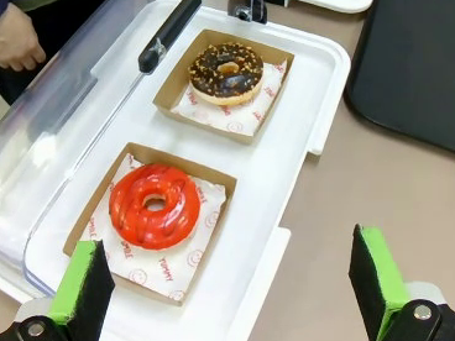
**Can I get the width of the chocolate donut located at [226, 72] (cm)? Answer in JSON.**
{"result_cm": 9.0}

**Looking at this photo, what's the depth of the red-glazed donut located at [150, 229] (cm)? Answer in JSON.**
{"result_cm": 41.8}

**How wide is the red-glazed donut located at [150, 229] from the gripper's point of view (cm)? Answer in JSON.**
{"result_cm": 8.9}

